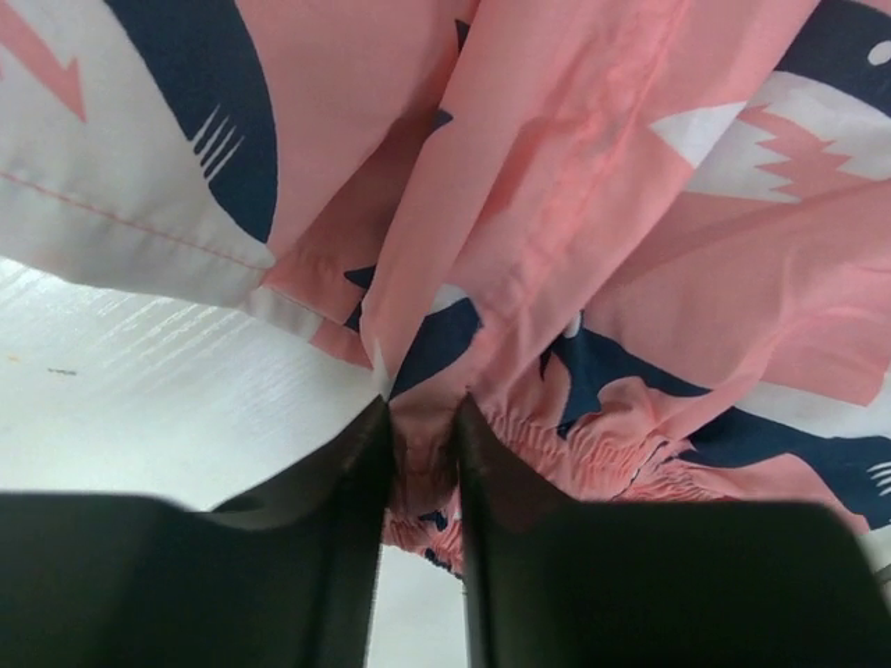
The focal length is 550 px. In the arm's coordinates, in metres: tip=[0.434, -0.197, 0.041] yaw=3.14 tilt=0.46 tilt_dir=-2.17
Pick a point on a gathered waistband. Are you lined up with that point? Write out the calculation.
Gathered waistband: pixel (422, 443)
Spot straight below the gripper: (423, 400)
Gap right in the picture ~ -0.004 m
Gap up in the picture ~ 0.000 m
Picture right, in the arm's axes = (cos(yaw), sin(yaw)) = (cos(3.14), sin(3.14)) = (-1.000, 0.002)
Picture up, in the arm's axes = (-sin(yaw), cos(yaw)) = (-0.002, -1.000)
Move = gap right * picture right + gap up * picture up = -0.004 * (-1.000, 0.002) + 0.000 * (-0.002, -1.000) = (0.004, 0.000) m
Goal = tip + move = (0.434, -0.197) + (0.004, 0.000) = (0.438, -0.197) m
Distance to move = sqrt(0.004**2 + 0.000**2) = 0.004 m
Lined up (within 0.02 m)? 0.004 < 0.02, so yes
